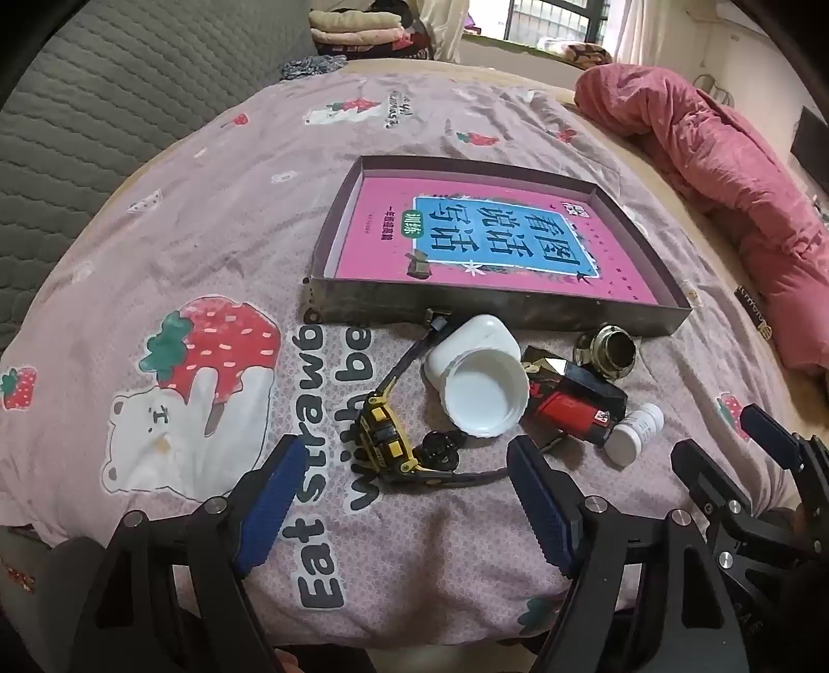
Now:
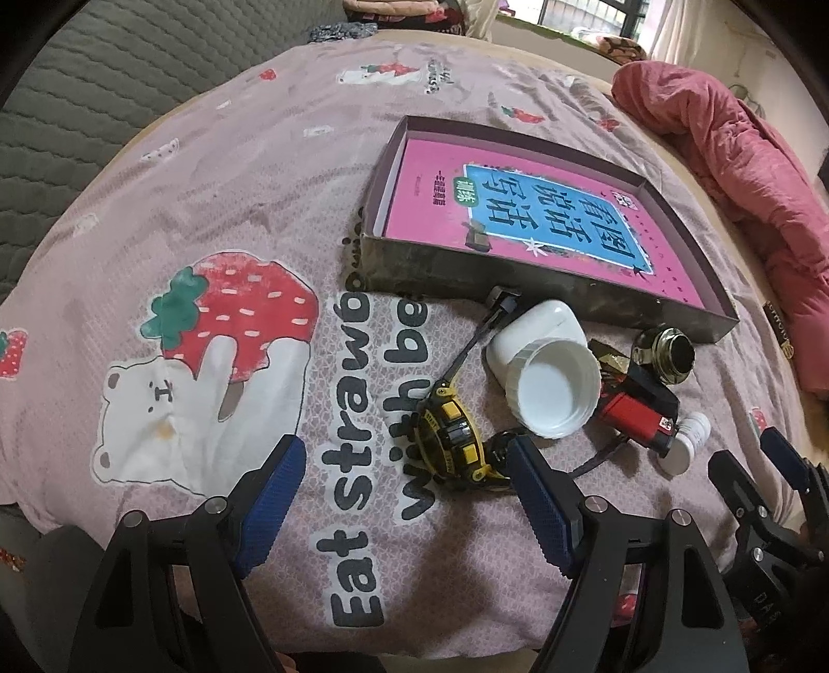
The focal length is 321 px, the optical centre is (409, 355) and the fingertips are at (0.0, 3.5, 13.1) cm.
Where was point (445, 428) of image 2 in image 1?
[373, 429]
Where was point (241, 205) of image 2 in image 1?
[218, 253]
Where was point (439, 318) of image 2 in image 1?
[382, 340]
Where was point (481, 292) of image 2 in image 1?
[419, 315]
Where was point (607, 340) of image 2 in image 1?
[545, 345]
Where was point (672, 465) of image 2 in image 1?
[619, 456]
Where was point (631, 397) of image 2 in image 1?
[567, 395]
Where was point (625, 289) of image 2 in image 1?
[560, 296]
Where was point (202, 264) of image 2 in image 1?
[187, 308]
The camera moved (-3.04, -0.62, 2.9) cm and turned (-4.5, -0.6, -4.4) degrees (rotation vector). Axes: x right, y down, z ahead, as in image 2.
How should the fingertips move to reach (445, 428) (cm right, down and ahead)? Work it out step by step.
Same point in image 1: (373, 429)
Lens distortion: small
Corrected for the turn = (373, 429) rotated by (4.5, 0.6, 4.4) degrees = (372, 400)
Disparity in x = 372 - 445 = -73 px
Pixels from centre = 372 - 409 = -37 px
Depth = (focal length * move right - pixels from centre * move ahead) / disparity = (321 * (-3.04) - (-37) * 2.9) / (-73) = (-975.84 - (-107.3)) / (-73) = -868.54 / (-73) = 11.9 cm
Right of the camera = (x - centre x) * depth / focal length = (445 - 409) * 11.9 / 321 = 1.3 cm
Down from the camera = (y - centre y) * depth / focal length = (428 - 355) * 11.9 / 321 = 2.7 cm
Offset = (right, down, depth) - fingertips = (1.3, 2.7, 11.9) - (0.0, 3.5, 13.1) = (1.3, -0.8, -1.2) cm
If I closed now, would that point be between the fingertips? yes
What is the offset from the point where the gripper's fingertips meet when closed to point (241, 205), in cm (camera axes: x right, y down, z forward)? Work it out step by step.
Same point in image 1: (218, 253)
Lens distortion: too large to triangulate
Estimated depth ≈ 21.0 cm
Right of the camera ≈ -13.4 cm
Down from the camera ≈ -12.0 cm
Offset = (right, down, depth) - fingertips = (-13.4, -12.0, 21.0) - (0.0, 3.5, 13.1) = (-13.4, -15.5, 7.9) cm
If I closed now, would that point be between the fingertips? no
